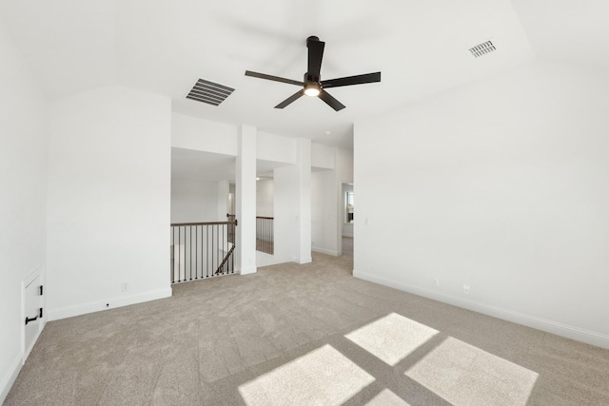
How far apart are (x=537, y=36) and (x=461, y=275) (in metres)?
2.93

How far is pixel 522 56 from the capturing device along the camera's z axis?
2869 millimetres

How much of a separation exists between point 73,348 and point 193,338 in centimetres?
114

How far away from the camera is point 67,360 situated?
2.30 m

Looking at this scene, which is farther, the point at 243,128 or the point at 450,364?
the point at 243,128

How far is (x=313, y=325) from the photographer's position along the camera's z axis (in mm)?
2992

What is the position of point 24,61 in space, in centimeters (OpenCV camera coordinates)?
(-262, -133, 231)

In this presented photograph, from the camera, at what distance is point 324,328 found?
2.92m

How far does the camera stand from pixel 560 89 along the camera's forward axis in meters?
2.79

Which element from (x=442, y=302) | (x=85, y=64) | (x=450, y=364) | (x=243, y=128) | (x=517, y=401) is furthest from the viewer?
(x=243, y=128)

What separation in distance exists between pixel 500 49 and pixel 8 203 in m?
4.96

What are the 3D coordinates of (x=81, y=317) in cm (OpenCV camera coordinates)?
(-290, 148, 321)

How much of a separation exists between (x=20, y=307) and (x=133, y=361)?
3.67 ft

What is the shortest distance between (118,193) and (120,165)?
0.40 meters

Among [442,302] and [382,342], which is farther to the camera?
[442,302]

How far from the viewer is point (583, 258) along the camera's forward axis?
265 centimetres

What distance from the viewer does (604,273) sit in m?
2.54

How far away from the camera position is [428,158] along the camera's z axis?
3.96 metres

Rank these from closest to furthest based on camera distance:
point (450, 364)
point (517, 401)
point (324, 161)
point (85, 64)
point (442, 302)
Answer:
point (517, 401) < point (450, 364) < point (85, 64) < point (442, 302) < point (324, 161)

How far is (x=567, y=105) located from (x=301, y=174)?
4.63 metres

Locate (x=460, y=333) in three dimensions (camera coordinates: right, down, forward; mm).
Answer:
(1773, 1486, 2816)

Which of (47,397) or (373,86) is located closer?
(47,397)

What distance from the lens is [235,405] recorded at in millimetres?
1795
